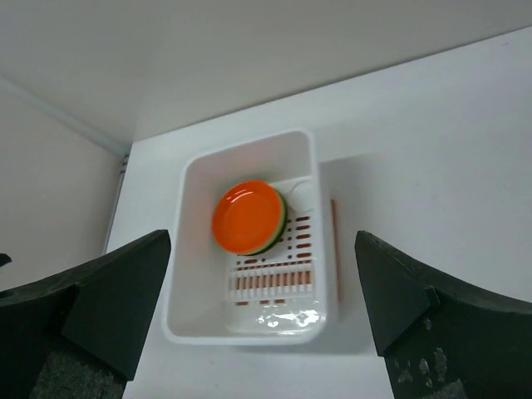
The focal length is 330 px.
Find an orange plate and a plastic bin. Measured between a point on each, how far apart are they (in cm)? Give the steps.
Orange plate: at (246, 218), depth ≈ 64.5 cm
Plastic bin: at (274, 297), depth ≈ 60.5 cm
Gap in the image plane ≈ 15.4 cm
Depth gap = 64.5 − 60.5 = 4.0 cm
Distance = √(gap in the image plane² + depth gap²) = √(15.4² + 4.0²) = 15.9 cm
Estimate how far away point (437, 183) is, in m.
0.582
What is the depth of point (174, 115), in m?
0.917
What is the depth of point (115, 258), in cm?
10.6
